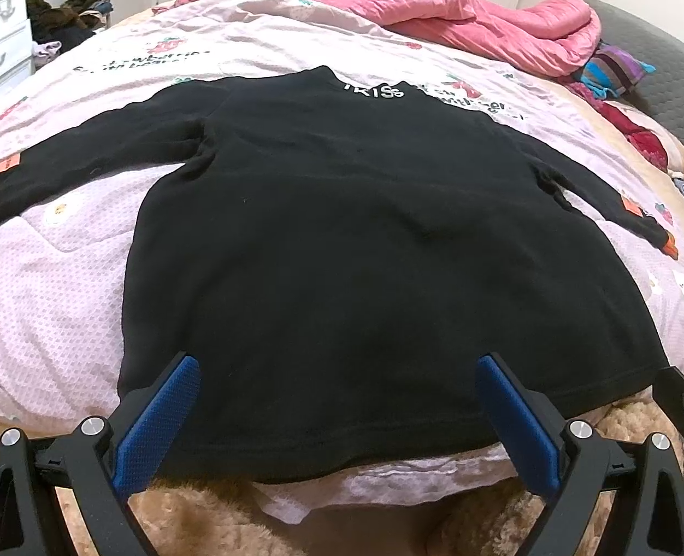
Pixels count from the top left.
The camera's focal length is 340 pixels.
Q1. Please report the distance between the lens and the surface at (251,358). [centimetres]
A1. Approx. 16.3 centimetres.

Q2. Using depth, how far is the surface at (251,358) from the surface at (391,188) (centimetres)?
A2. Approx. 15.9 centimetres.

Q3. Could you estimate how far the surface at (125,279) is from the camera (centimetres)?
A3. Approx. 16.7 centimetres.

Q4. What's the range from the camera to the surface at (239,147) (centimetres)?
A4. Approx. 26.5 centimetres.

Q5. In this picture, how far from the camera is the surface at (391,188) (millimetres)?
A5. Approx. 246 millimetres.

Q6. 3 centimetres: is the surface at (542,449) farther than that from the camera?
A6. Yep.

